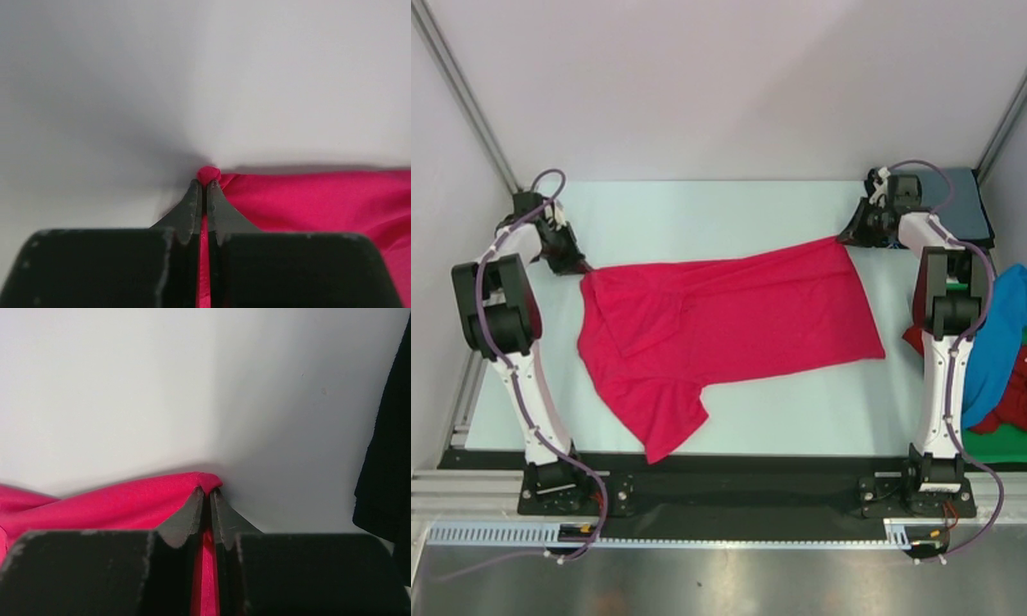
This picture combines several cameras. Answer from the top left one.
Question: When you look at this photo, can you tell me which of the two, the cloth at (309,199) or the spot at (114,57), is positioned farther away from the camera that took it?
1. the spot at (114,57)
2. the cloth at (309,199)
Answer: 2

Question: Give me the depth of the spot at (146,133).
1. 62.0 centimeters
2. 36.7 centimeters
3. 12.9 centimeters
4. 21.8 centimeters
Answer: 3

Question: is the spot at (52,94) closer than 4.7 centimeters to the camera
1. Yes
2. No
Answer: 2

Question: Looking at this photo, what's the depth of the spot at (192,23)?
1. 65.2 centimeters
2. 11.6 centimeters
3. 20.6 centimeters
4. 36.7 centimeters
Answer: 2

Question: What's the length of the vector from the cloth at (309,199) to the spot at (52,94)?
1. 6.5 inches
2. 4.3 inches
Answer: 1

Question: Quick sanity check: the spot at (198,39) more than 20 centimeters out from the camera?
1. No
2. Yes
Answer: 1

